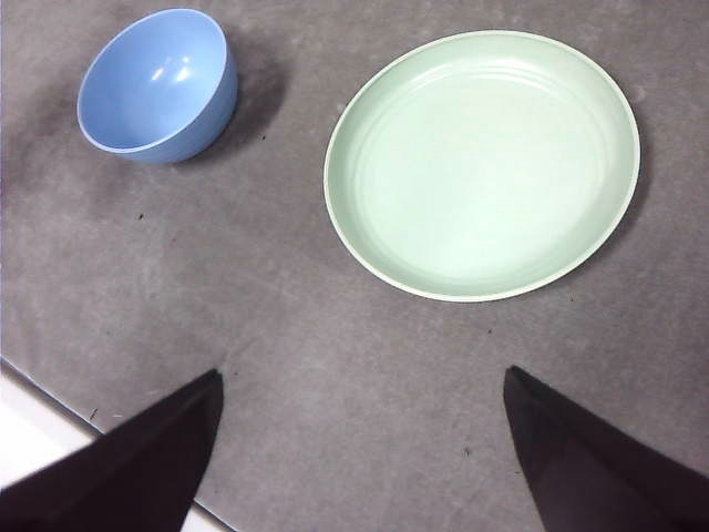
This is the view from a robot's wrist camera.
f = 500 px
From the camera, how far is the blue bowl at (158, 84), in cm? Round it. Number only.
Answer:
45
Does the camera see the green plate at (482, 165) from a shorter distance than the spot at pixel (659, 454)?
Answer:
no
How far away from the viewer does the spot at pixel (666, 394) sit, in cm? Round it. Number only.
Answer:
27
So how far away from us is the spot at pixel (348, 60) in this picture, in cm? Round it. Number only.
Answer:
42
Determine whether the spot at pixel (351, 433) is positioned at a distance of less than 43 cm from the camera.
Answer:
yes
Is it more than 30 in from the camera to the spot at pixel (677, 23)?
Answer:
no
